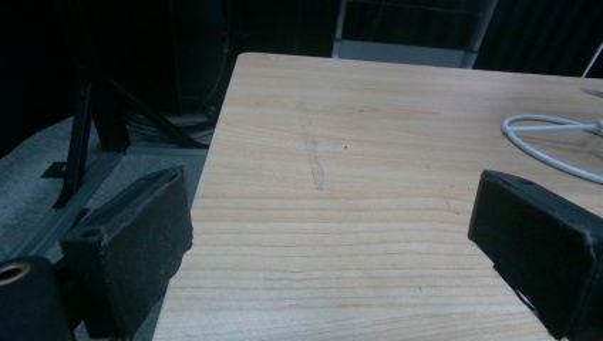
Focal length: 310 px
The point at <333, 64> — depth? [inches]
roughly 18.7 inches
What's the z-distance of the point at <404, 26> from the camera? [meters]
roughly 1.719 meters
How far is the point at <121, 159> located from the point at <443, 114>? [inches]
roughly 45.9 inches
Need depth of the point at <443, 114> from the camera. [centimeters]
roughly 34.5 centimeters
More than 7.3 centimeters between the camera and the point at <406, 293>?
yes
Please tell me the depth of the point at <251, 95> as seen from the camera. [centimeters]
roughly 33.8 centimeters
